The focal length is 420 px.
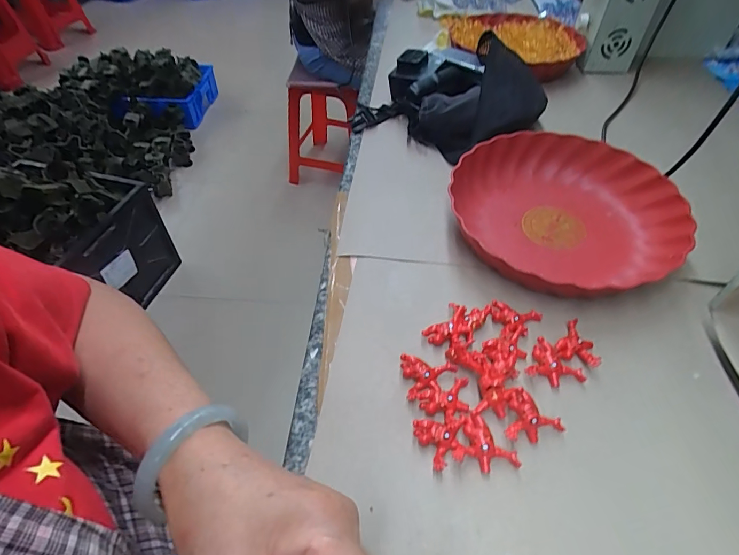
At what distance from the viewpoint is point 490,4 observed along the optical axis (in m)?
1.146

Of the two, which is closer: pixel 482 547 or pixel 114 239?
pixel 482 547

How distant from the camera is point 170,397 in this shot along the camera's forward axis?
243 mm

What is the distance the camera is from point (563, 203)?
1.745 ft

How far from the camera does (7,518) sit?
17.4 centimetres

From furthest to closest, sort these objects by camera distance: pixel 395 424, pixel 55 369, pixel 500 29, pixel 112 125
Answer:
pixel 112 125 > pixel 500 29 > pixel 395 424 > pixel 55 369

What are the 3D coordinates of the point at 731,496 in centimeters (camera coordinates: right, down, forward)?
(26.5, 16.0, 30.5)

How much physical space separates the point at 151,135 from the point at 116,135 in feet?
0.673

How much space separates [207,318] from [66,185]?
0.566 metres

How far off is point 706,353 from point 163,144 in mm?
2233

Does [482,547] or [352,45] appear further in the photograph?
[352,45]

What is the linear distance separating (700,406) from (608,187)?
0.289 m

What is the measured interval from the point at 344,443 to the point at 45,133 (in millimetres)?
2084

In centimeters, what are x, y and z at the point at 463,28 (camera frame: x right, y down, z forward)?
(19.5, -51.4, 86.2)

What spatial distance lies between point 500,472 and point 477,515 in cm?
3.6

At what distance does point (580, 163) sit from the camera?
54.4 centimetres

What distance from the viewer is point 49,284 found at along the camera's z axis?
0.280 meters

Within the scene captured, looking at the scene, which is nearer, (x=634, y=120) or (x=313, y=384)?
(x=313, y=384)

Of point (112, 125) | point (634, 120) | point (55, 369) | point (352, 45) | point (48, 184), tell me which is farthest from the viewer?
point (112, 125)

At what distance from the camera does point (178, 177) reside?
1.947 m

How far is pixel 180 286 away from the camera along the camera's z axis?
4.786ft

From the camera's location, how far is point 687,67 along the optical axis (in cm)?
85.6

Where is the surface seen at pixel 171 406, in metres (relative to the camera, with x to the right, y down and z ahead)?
(-0.111, 0.072, 0.234)
